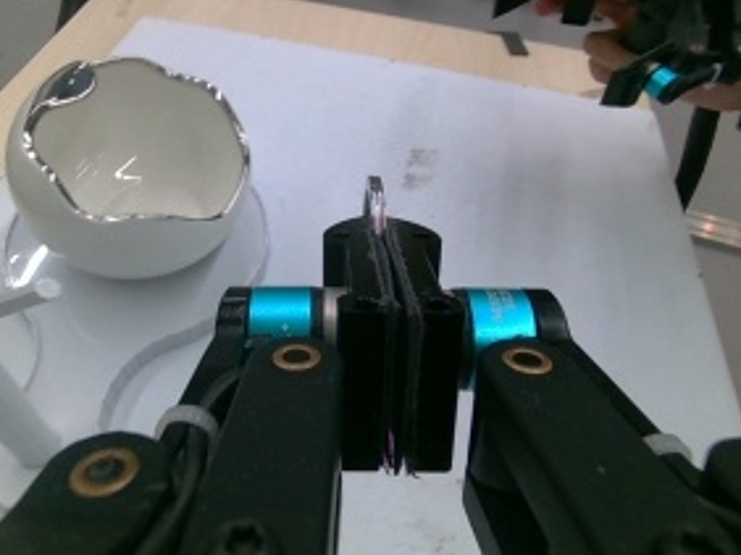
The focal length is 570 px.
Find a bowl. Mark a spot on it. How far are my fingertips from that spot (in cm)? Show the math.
Where the fingertips would meet: pixel (372, 271), depth ≈ 11.2 cm
Bowl: pixel (130, 153), depth ≈ 36.9 cm
Forward = object depth - fingertip depth = 36.9 - 11.2 = 25.7 cm
Right of the fingertips ≈ -13.3 cm
Down from the fingertips ≈ -6.1 cm
Straight-line distance = √(forward² + right² + down²) = √(25.7² + (-13.3)² + (-6.1)²) = 29.6 cm
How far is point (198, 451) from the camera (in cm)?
6.5
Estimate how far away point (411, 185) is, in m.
0.440
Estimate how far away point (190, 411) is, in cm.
7.1
